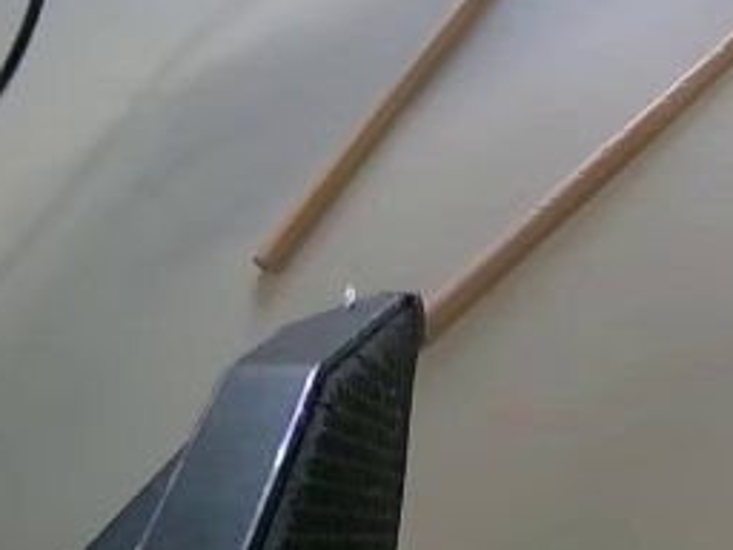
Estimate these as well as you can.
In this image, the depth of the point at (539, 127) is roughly 414 mm.
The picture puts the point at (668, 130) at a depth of 396 mm.
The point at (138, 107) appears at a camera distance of 479 mm.
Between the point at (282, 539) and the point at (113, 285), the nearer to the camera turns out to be the point at (282, 539).
